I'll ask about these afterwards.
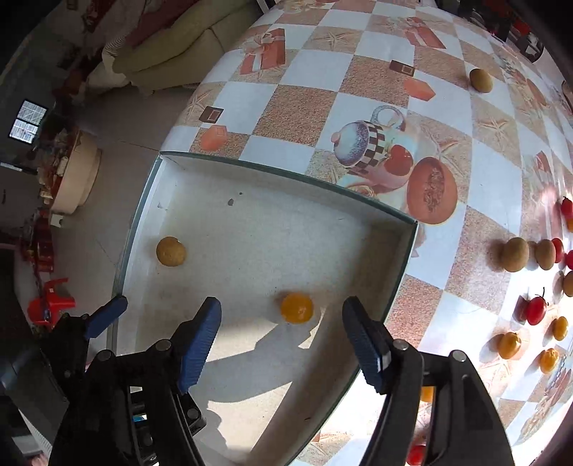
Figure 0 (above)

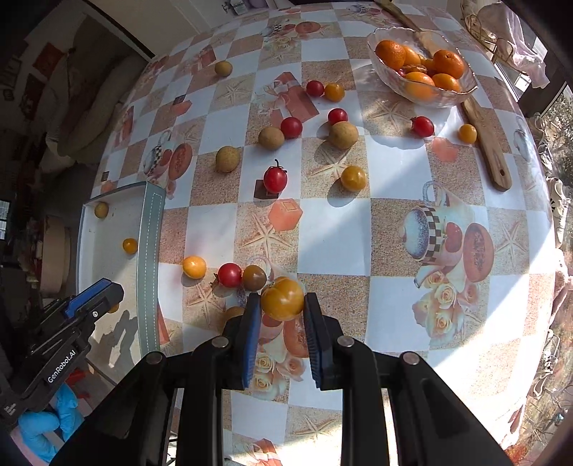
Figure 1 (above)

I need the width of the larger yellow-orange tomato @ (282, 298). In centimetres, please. 2.4 centimetres
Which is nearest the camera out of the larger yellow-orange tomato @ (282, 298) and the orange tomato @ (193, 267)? the larger yellow-orange tomato
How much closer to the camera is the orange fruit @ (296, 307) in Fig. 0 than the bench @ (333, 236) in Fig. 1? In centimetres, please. 5.2 centimetres
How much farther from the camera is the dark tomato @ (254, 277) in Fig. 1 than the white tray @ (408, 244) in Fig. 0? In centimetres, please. 7.8 centimetres
